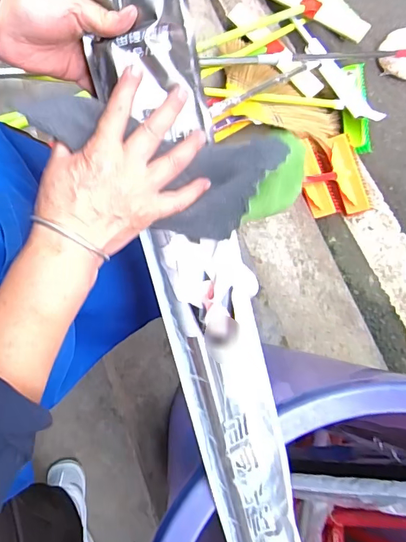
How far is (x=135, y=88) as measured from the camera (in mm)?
303

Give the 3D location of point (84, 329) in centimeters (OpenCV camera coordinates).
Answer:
(-15.1, 6.9, 52.3)

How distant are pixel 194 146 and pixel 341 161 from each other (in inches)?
43.22

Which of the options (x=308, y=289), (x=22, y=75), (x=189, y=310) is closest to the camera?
(x=189, y=310)

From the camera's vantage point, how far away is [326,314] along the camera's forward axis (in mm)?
1249

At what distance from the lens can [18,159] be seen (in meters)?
0.373

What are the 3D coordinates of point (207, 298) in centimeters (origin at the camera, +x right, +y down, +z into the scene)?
(0.1, 2.1, 39.1)

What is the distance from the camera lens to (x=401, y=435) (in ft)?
2.303

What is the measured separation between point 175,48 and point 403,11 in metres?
1.508

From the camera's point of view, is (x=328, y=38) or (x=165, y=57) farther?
(x=328, y=38)

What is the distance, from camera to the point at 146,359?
1.037 metres

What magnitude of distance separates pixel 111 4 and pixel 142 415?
0.899 m

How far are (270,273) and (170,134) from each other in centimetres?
92.1

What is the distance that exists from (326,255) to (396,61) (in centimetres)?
68.8

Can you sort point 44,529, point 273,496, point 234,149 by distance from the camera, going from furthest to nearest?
point 44,529, point 273,496, point 234,149

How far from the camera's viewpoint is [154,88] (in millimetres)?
320

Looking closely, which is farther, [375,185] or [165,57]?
[375,185]

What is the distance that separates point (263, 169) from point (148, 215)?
0.329 ft

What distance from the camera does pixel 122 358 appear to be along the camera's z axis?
1.036m

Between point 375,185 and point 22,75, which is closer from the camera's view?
point 22,75

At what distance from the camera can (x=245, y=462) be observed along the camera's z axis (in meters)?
0.464

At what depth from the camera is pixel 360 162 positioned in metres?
1.348

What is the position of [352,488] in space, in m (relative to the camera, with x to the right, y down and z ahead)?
(0.200, 0.297, 0.702)
